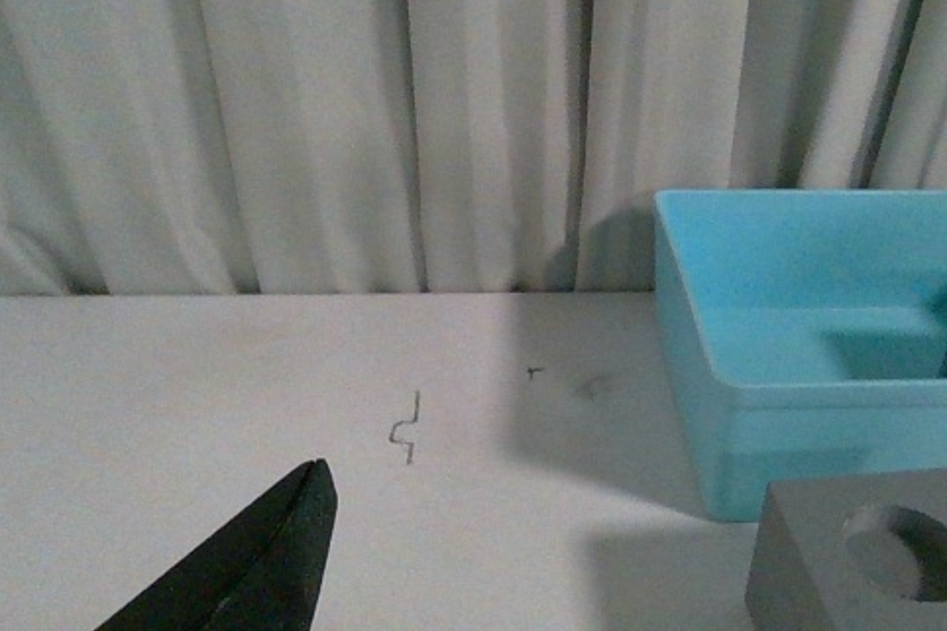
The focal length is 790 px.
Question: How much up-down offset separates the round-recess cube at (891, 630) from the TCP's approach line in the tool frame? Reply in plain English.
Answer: That's 0.173 m down, gripper frame.

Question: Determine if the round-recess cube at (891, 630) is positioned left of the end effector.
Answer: no

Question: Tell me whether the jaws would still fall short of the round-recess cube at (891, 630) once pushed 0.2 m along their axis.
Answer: no

